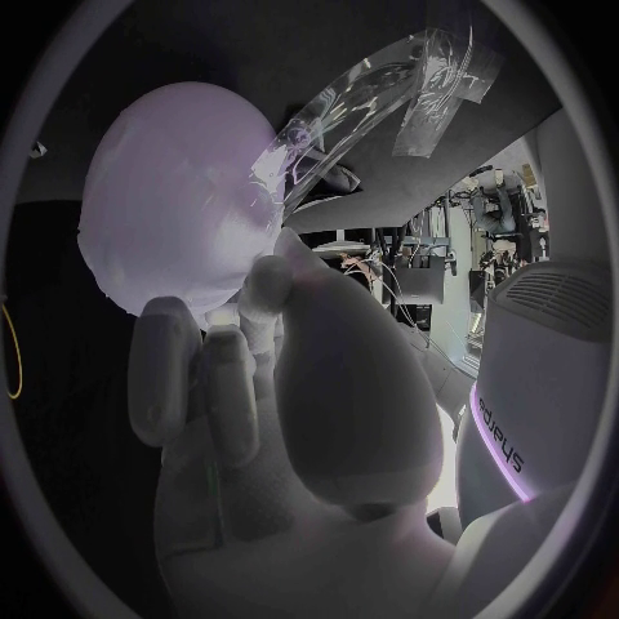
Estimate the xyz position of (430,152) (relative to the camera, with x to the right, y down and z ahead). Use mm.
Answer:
(173, -172, 167)

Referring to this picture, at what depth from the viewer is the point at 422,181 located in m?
0.25

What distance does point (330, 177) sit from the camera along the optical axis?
215 millimetres

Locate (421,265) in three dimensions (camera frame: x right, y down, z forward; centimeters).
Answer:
(98.0, -29.2, 126.2)

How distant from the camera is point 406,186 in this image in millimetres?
279

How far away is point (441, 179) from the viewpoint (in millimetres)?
223

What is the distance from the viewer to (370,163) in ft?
0.73

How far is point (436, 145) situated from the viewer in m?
0.15

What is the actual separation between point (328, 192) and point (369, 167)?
0.258 feet

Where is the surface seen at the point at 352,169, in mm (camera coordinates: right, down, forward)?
(78, -181, 243)

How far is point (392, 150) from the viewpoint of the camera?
183mm

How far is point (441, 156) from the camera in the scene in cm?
16.6

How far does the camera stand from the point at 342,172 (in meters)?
0.23
